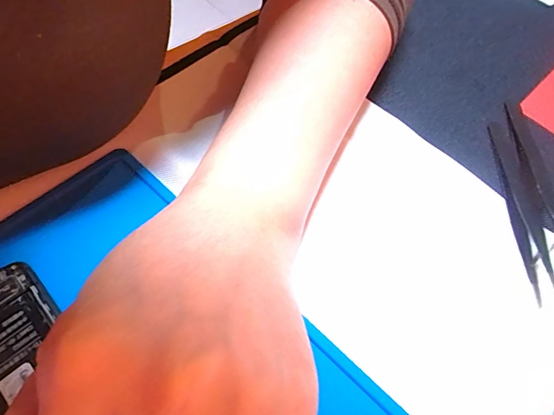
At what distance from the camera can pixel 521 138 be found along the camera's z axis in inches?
9.46

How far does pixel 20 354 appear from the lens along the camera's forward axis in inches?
6.28

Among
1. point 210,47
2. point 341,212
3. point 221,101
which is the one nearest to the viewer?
point 221,101

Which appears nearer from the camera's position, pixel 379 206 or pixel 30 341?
pixel 30 341

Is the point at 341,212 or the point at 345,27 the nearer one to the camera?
the point at 345,27

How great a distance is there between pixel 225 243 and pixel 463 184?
0.536 feet

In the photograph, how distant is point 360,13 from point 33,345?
21.6cm

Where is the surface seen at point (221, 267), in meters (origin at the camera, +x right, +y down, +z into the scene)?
(-0.018, 0.020, 0.133)

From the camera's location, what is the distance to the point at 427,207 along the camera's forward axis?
11.29 inches

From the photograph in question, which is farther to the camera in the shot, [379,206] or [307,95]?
[379,206]

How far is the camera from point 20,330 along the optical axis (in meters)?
0.16

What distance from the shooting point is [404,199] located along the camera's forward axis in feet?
0.99

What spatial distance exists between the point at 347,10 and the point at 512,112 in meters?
0.13

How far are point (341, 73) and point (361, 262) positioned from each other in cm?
21.9

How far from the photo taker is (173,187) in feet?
0.68

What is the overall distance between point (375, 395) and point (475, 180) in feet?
0.43

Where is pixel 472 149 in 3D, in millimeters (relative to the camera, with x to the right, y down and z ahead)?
(118, -35, 248)

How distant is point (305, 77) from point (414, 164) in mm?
112

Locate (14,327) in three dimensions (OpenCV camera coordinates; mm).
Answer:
(-106, 49, 164)

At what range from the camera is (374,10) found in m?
0.22

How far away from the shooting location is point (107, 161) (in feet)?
0.71

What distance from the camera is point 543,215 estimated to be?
0.683 feet

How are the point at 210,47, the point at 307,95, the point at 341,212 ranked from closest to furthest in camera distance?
the point at 307,95
the point at 210,47
the point at 341,212
